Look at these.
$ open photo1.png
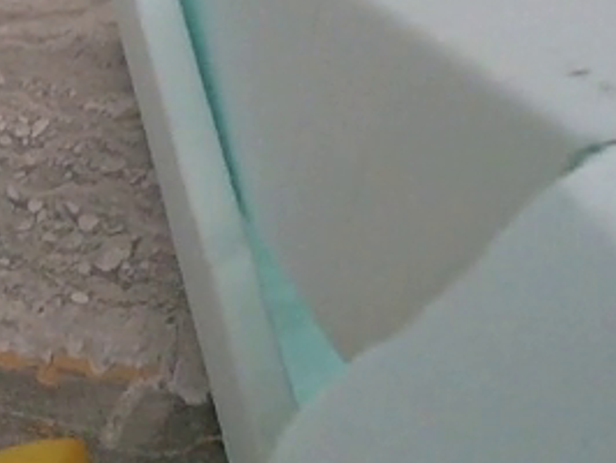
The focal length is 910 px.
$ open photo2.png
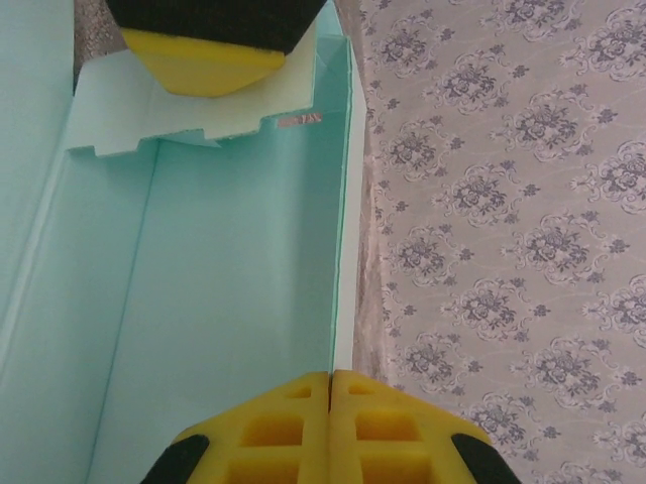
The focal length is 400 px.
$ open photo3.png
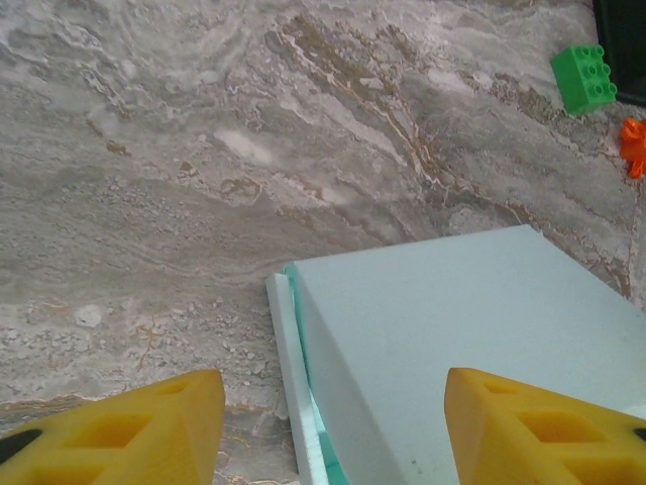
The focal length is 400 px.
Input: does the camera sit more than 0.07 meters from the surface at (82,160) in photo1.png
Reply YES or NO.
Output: YES
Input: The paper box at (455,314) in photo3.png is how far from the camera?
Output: 0.162 meters
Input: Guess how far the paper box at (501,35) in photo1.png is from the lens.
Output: 0.072 meters
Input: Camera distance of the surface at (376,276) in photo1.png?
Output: 0.088 meters
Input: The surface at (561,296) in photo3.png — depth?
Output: 0.179 meters
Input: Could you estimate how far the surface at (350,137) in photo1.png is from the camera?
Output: 0.088 meters
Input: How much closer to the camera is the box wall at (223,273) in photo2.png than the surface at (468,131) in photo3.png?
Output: 0.130 meters
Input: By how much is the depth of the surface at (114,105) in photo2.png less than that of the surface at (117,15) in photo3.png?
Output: 0.076 meters
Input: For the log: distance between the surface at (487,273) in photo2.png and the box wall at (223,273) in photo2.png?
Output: 0.320 meters
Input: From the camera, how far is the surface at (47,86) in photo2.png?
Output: 0.141 meters
